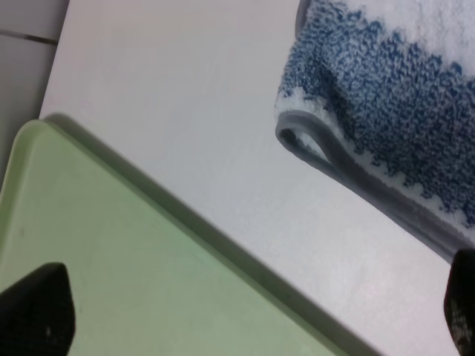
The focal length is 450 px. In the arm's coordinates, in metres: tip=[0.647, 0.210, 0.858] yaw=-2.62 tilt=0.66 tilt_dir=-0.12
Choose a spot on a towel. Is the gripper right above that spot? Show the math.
Towel: at (386, 204)
Where the gripper would land: (363, 240)
Gap right in the picture ≈ 0.018 m
Gap up in the picture ≈ 0.020 m
Picture right, in the arm's axes = (cos(yaw), sin(yaw)) = (cos(-2.62), sin(-2.62)) = (-0.867, -0.498)
Picture up, in the arm's axes = (-sin(yaw), cos(yaw)) = (0.498, -0.867)
Move = gap right × picture right + gap up × picture up = 0.018 × (-0.867, -0.498) + 0.020 × (0.498, -0.867) = (-0.006, -0.026) m
New position = tip + move = (0.647, 0.210) + (-0.006, -0.026) = (0.641, 0.184) m
Length of the move = √((-0.006)² + (-0.026)²) = 0.027 m
Lined up (within 0.02 m)? 0.027 ≥ 0.02, so no
